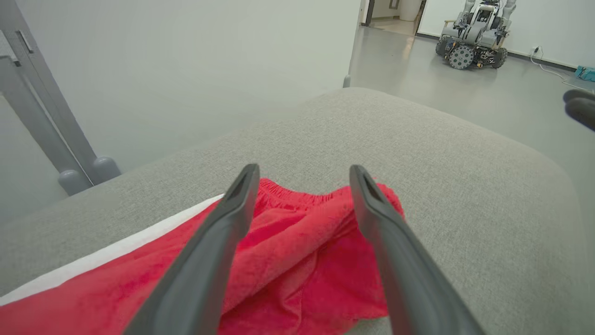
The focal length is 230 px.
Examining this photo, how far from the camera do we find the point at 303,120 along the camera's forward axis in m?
0.412

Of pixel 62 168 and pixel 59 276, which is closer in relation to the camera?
pixel 59 276

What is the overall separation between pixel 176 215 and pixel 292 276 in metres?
0.140

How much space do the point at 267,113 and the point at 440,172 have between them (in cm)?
60.2

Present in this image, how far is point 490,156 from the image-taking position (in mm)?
361

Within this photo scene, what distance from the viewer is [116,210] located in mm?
235

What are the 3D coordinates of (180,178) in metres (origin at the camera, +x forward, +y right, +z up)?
(0.278, -0.144, -0.022)

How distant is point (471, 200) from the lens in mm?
278

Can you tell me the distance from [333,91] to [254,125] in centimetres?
25.9

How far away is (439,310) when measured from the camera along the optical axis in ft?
0.170

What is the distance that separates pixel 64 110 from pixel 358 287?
23.31 inches

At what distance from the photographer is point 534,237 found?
0.241 m

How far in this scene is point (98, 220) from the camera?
22.2 cm

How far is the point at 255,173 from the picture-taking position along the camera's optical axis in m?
0.102

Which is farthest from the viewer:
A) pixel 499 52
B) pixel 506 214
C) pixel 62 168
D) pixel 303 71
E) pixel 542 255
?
pixel 499 52

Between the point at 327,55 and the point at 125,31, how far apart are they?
2.182 ft

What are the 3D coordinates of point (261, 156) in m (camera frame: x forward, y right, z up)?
(0.319, -0.049, 0.006)

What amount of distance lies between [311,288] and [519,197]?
1.035 ft

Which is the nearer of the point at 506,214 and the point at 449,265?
the point at 449,265

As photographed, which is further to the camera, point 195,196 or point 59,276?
point 195,196

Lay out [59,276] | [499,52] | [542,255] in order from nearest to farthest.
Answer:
1. [59,276]
2. [542,255]
3. [499,52]

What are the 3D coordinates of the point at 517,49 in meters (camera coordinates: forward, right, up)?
(2.822, 2.899, 1.462)

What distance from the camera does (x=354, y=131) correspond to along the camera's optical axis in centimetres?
38.6
